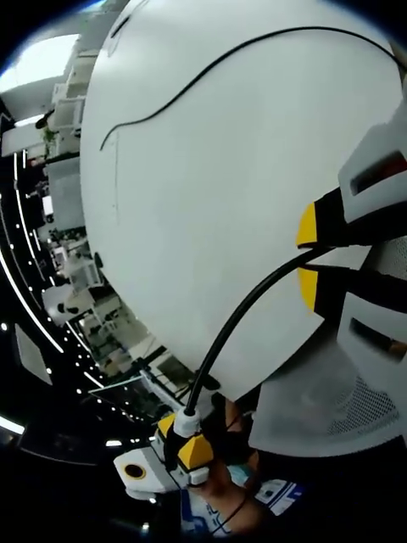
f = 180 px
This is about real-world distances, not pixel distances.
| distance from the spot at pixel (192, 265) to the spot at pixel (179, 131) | 24.3 cm |
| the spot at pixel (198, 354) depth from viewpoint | 48.5 cm |
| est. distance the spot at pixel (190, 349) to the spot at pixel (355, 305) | 53.6 cm |
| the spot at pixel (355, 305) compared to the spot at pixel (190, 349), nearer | The spot at pixel (355, 305) |
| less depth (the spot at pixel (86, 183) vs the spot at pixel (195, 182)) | The spot at pixel (195, 182) |
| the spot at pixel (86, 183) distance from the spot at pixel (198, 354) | 91.7 cm |
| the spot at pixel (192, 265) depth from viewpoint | 33.9 cm |
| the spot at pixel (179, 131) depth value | 23.3 cm |
